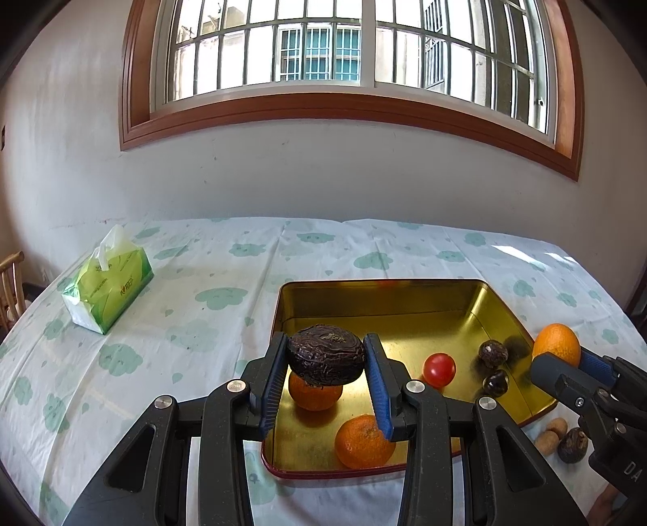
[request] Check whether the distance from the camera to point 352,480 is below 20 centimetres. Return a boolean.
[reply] True
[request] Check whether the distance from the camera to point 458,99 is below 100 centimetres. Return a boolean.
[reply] True
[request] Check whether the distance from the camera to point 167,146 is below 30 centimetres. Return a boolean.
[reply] False
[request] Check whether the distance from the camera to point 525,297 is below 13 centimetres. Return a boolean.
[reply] False
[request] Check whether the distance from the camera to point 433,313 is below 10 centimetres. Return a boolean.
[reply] False
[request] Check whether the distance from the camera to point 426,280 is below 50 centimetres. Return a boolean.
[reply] True
